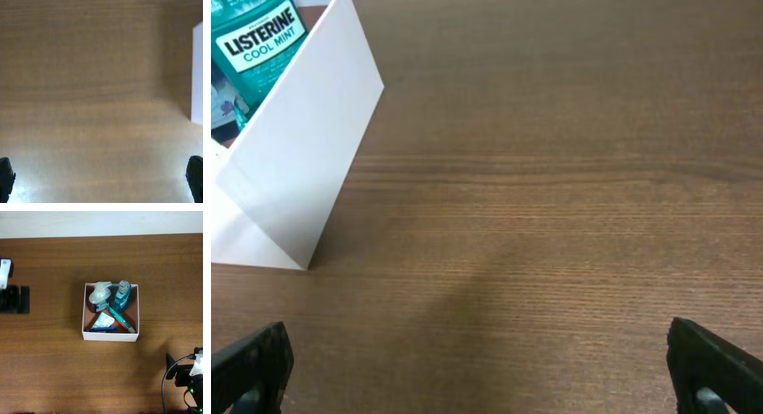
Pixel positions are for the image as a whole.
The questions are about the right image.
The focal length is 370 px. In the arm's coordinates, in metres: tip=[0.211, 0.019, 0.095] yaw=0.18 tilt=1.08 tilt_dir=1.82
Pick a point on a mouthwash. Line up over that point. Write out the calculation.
Mouthwash: pixel (256, 46)
Going straight down, the gripper lands at: (497, 410)
Error right in the image ≈ -0.150 m
Error up in the image ≈ 0.207 m
Image right, in the arm's axes = (cos(yaw), sin(yaw)) = (cos(0.18), sin(0.18)) = (0.984, 0.179)
Image up, in the arm's axes = (-sin(yaw), cos(yaw)) = (-0.179, 0.984)
Move = error right × image right + error up × image up = -0.150 × (0.984, 0.179) + 0.207 × (-0.179, 0.984) = (-0.185, 0.177) m
New position = tip + move = (0.211, 0.019) + (-0.185, 0.177) = (0.026, 0.196) m
Distance to move = √((-0.185)² + 0.177²) = 0.256 m
Lined up to begin with (within 0.02 m)? 0.256 ≥ 0.02, so no
